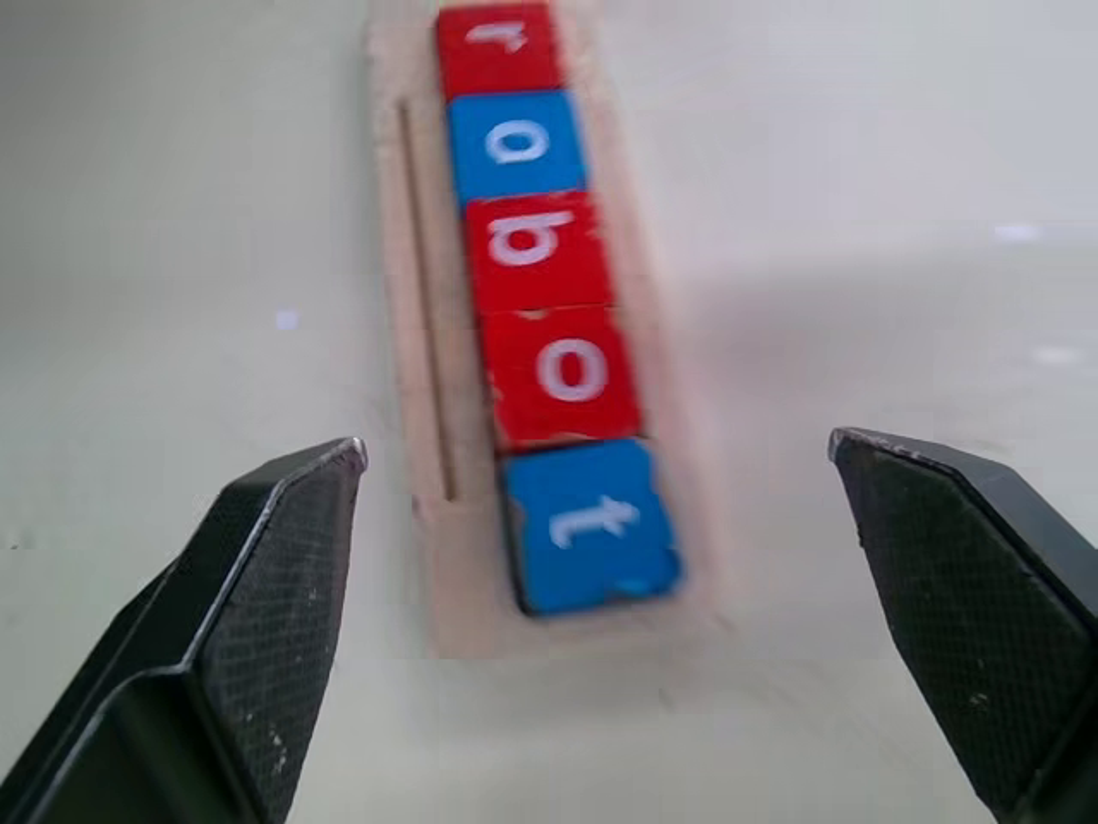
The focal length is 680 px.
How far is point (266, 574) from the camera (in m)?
0.068
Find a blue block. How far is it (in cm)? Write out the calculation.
Position in the image: (589, 515)
Edges: (575, 448), (604, 603)
Apparent size = √((604 − 575)² + (603 − 448)²) = 158 px
Real size ≈ 3.2 cm
Depth = focal length × real size ÷ apparent size = 680 × 3.2 ÷ 158 = 13.8 cm
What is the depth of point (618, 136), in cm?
17.8
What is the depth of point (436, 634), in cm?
13.8
